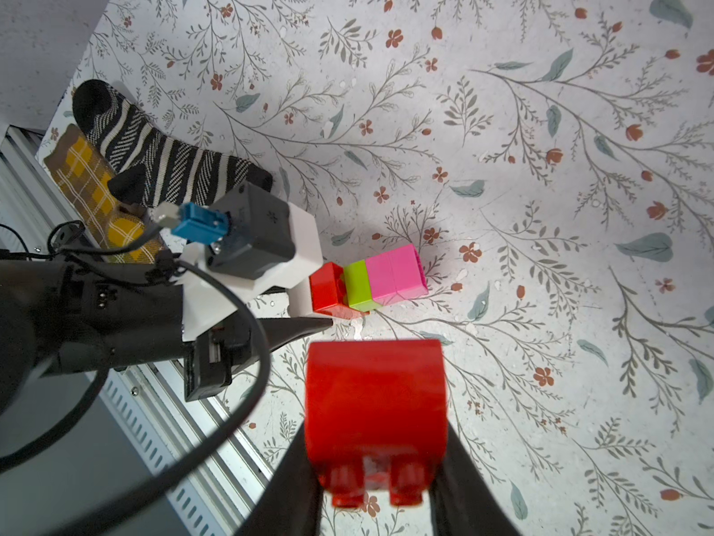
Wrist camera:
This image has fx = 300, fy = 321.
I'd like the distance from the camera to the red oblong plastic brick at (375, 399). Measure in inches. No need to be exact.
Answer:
3 in
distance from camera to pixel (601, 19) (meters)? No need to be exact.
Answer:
0.21 m
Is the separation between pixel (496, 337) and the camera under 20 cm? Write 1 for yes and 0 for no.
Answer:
0
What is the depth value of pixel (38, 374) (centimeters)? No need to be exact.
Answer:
15 cm
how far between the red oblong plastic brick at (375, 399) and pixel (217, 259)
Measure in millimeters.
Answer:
132 mm
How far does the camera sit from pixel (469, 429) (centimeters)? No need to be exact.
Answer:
25 cm
